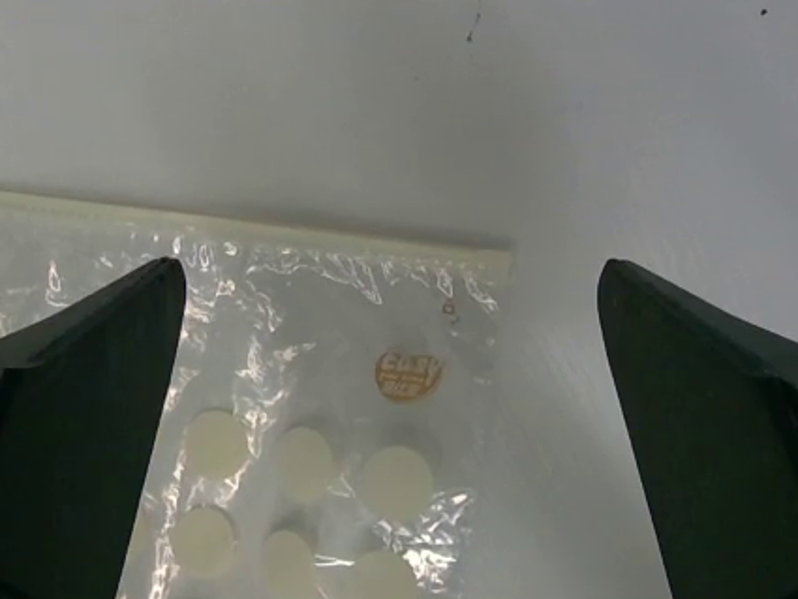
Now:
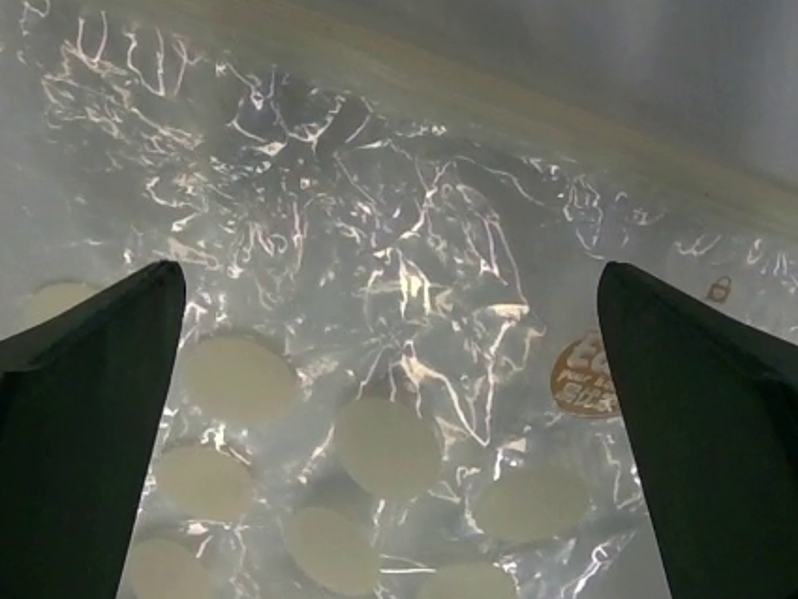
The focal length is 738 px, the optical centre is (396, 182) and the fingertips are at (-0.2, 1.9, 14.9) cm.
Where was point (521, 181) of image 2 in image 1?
[329, 271]
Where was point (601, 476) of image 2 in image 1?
[431, 447]
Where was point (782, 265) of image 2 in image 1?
[477, 287]
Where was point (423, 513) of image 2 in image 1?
[334, 512]
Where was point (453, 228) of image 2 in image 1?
[302, 304]
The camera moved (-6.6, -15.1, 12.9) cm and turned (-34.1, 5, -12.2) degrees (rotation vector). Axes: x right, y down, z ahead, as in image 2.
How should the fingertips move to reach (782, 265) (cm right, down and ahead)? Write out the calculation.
Match in image 1: (477, 287)
Lens distortion: small
With the camera's turn undone = (477, 287) rotated by (34.1, -5, 12.2) degrees = (440, -164)
Disparity in y = -164 - 265 = -429 px
Pixels from centre = -164 - 182 = -346 px
Depth = (focal length · move down - pixels from centre · move ahead) / disparity = (738 · (-15.1) - (-346) · 12.9) / (-429) = (-11143.8 - (-4463.4)) / (-429) = -6680.4 / (-429) = 15.6 cm
Right of the camera = (x - centre x) · depth / focal length = (782 - 396) · 15.6 / 738 = 8.2 cm
Down from the camera = (y - centre y) · depth / focal length = (265 - 182) · 15.6 / 738 = 1.8 cm
From the fingertips = (right, down, depth) - fingertips = (8.2, 1.8, 15.6) - (-0.2, 1.9, 14.9) = (8.4, -0.1, 0.7) cm
Between the fingers? no
